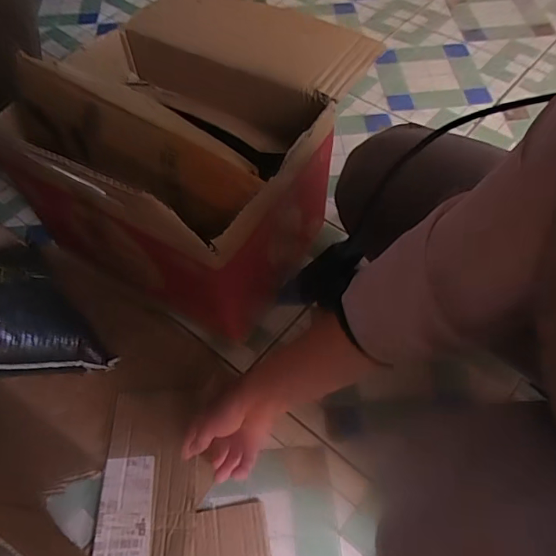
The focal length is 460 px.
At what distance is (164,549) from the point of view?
19.92 inches

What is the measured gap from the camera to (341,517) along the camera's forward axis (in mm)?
538

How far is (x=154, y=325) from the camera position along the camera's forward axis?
2.194 ft

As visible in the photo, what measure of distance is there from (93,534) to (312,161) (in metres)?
0.531

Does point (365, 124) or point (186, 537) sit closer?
point (186, 537)

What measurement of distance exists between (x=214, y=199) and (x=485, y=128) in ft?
1.968

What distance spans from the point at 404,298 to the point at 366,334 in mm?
49

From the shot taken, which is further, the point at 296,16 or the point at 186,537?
the point at 296,16

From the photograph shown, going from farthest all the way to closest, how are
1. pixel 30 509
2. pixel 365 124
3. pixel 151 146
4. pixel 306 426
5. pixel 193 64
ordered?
pixel 365 124, pixel 193 64, pixel 306 426, pixel 151 146, pixel 30 509

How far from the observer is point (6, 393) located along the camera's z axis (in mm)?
579

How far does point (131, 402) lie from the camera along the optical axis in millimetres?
601

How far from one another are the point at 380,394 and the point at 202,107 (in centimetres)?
47.8

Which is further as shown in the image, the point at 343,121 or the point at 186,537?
the point at 343,121

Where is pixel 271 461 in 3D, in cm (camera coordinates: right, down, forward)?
(-0.8, 23.2, 56.1)

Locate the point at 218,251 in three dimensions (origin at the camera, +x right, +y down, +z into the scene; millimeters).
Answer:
(-61, -26, 463)

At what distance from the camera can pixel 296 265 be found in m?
0.675

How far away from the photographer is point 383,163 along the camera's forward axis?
447 millimetres

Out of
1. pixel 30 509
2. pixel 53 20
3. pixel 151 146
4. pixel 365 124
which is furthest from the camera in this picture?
pixel 53 20

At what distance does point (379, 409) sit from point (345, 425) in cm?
4.8

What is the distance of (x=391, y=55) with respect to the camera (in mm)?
973

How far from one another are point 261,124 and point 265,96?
0.041 meters

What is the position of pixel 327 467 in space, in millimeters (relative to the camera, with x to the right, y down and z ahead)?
(62, 240, 560)

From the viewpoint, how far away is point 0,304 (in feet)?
1.809
